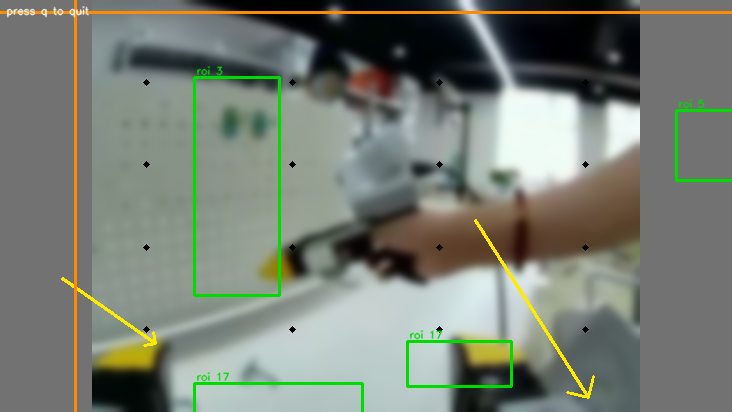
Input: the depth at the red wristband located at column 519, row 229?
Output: 224mm or so.
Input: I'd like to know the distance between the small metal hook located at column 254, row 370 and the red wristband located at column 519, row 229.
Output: My estimate is 339mm.
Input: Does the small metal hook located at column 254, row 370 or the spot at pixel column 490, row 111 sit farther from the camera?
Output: The spot at pixel column 490, row 111 is more distant.
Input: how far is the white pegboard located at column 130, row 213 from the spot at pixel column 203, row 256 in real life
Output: Looks like 131mm.
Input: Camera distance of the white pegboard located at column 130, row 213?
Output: 283mm.
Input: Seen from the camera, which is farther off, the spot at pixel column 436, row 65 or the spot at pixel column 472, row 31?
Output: The spot at pixel column 436, row 65 is farther.
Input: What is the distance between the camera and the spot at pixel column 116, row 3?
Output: Close to 1469mm.
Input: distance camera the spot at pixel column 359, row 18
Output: 3516mm.
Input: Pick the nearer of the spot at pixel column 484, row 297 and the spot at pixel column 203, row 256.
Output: Going with the spot at pixel column 203, row 256.
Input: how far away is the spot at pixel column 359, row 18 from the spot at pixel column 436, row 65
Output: approx 2119mm
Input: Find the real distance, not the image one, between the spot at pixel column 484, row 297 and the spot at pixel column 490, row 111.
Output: Approximately 5550mm.
